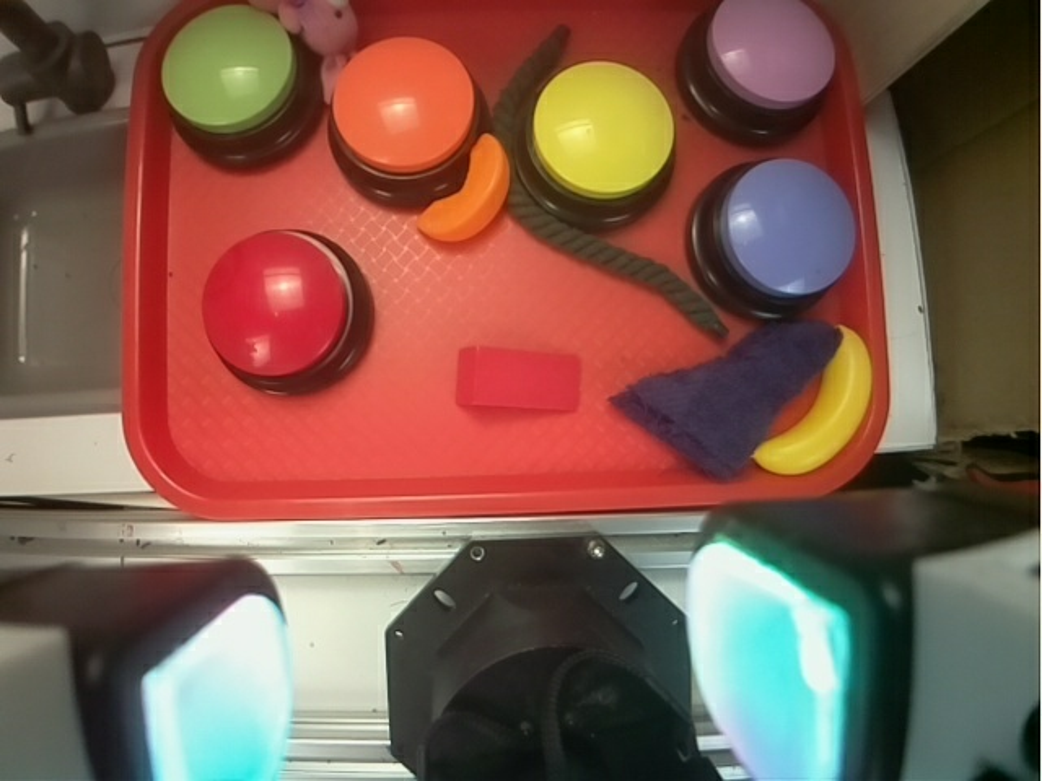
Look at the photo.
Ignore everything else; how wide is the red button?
7.3cm.

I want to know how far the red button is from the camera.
25.4cm.

